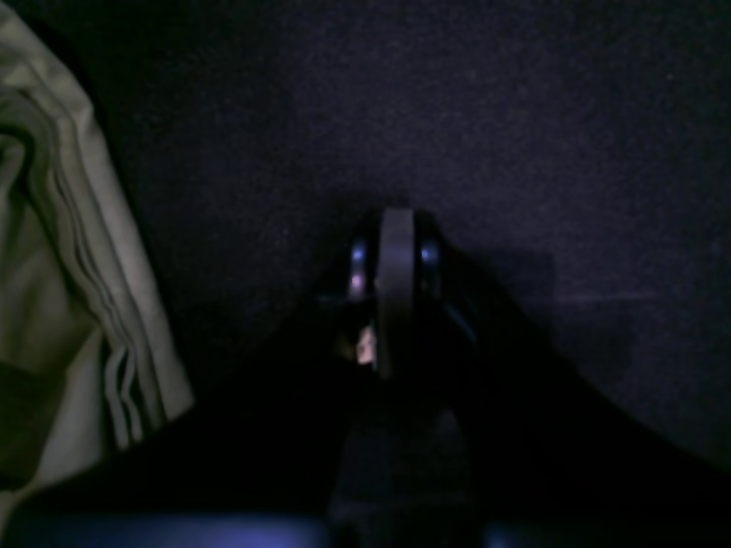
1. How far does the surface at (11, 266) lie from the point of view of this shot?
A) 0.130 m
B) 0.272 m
A
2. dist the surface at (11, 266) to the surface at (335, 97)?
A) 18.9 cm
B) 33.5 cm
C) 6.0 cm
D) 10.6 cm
D
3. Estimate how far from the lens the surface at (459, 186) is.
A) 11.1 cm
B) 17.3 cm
A
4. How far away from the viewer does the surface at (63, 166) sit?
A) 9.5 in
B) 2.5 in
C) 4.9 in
C
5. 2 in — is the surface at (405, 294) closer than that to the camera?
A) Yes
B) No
B
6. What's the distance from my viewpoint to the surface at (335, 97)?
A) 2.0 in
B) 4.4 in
B
